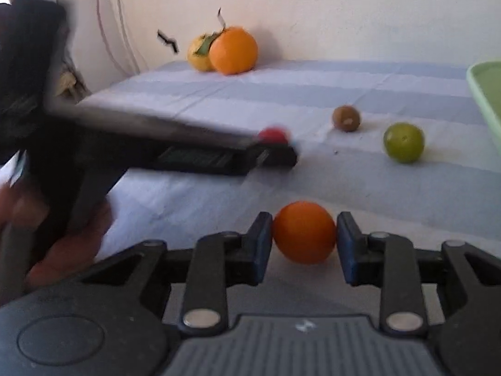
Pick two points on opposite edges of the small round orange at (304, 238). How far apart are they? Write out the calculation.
True size ≈ 2.6 cm
Opposite edges: (304, 200), (304, 264)
Size in pixels = 264 − 200 = 64 px
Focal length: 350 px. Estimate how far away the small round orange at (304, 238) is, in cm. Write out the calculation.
Distance from the camera = focal length × true size ÷ size in pixels = 350 × 2.6 ÷ 64 = 14.2 cm
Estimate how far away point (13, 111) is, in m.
0.112
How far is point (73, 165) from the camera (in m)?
0.132
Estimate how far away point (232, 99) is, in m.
0.422
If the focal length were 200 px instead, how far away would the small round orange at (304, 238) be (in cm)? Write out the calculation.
Distance from the camera = focal length × true size ÷ size in pixels = 200 × 2.6 ÷ 64 = 8.1 cm
